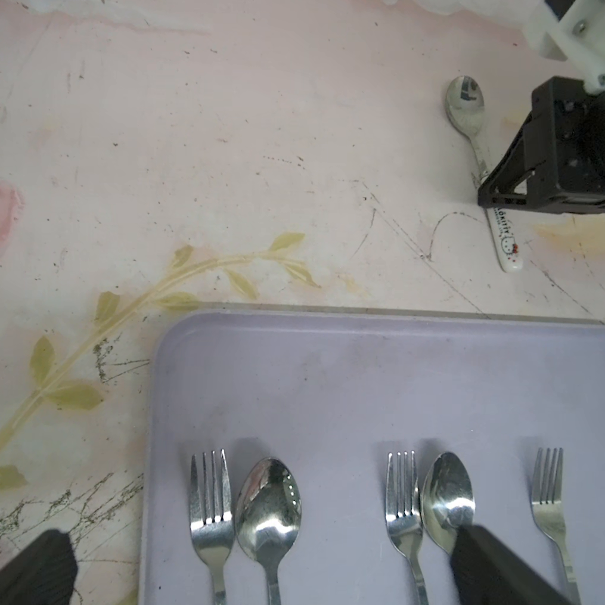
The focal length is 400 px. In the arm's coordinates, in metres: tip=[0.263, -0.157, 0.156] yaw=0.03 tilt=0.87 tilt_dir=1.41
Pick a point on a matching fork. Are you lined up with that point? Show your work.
Matching fork: at (208, 509)
Where the gripper would land if lowered vertically: (211, 521)
Gap right in the image ≈ -0.002 m
Gap up in the image ≈ 0.006 m
Image right, in the arm's axes = (cos(yaw), sin(yaw)) = (cos(0.03), sin(0.03)) = (1.000, 0.030)
Image up, in the arm's axes = (-sin(yaw), cos(yaw)) = (-0.030, 1.000)
Move = gap right × image right + gap up × image up = -0.002 × (1.000, 0.030) + 0.006 × (-0.030, 1.000) = (-0.002, 0.006) m
New position = tip + move = (0.263, -0.157) + (-0.002, 0.006) = (0.261, -0.151) m
Distance to move = √((-0.002)² + 0.006²) = 0.006 m
Lined up (within 0.02 m)? 0.006 < 0.02, so yes
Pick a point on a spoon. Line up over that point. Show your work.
Spoon: at (268, 509)
Where the gripper would land if lowered vertically: (211, 521)
Gap right in the image ≈ 0.028 m
Gap up in the image ≈ 0.006 m
Image right, in the arm's axes = (cos(yaw), sin(yaw)) = (cos(0.03), sin(0.03)) = (1.000, 0.030)
Image up, in the arm's axes = (-sin(yaw), cos(yaw)) = (-0.030, 1.000)
Move = gap right × image right + gap up × image up = 0.028 × (1.000, 0.030) + 0.006 × (-0.030, 1.000) = (0.028, 0.007) m
New position = tip + move = (0.263, -0.157) + (0.028, 0.007) = (0.291, -0.150) m
Distance to move = √(0.028² + 0.007²) = 0.029 m
Lined up already (within 0.02 m)? 0.029 ≥ 0.02, so no
